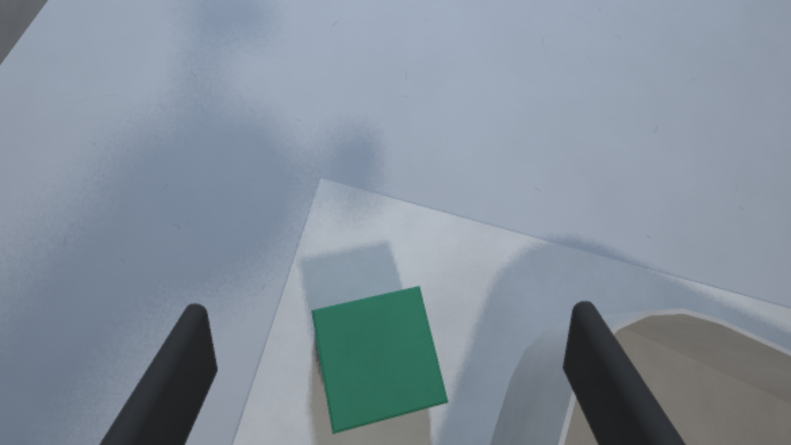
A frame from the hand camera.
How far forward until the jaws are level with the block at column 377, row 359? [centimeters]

I'd say 7.6 cm.

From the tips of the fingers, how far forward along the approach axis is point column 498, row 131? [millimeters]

211 mm in the pointing direction.

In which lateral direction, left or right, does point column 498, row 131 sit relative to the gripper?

Looks like right.

